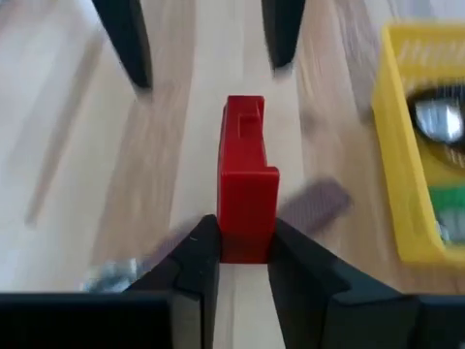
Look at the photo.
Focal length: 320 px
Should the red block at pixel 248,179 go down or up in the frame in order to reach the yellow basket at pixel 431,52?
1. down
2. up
2. up
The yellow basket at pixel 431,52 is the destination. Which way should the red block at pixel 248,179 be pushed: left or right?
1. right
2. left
1. right
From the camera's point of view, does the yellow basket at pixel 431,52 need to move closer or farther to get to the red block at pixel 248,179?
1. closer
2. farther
1. closer
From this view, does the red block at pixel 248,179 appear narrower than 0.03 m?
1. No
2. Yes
2. Yes
